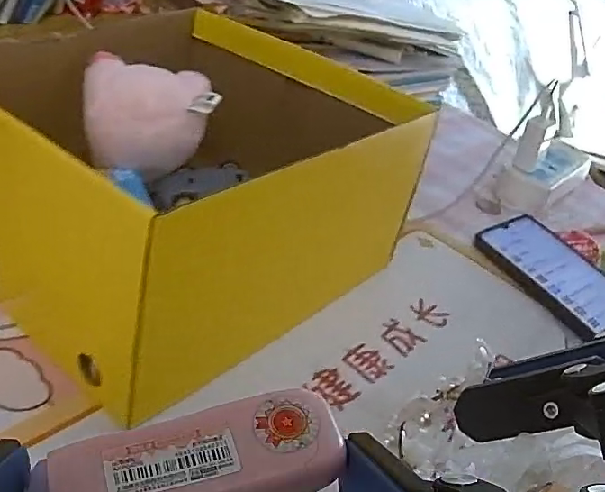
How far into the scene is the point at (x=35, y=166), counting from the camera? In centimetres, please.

27.3 cm

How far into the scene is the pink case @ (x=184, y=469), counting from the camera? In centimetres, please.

13.2 cm

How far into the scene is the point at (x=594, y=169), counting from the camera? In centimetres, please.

140.0 cm

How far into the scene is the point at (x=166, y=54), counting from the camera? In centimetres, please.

49.0 cm

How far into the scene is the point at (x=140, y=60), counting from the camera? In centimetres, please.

47.2 cm

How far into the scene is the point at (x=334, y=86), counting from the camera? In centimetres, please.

44.6 cm

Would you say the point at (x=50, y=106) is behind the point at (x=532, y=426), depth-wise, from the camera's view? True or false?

True

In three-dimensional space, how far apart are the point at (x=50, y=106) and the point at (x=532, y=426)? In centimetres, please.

36.5 cm

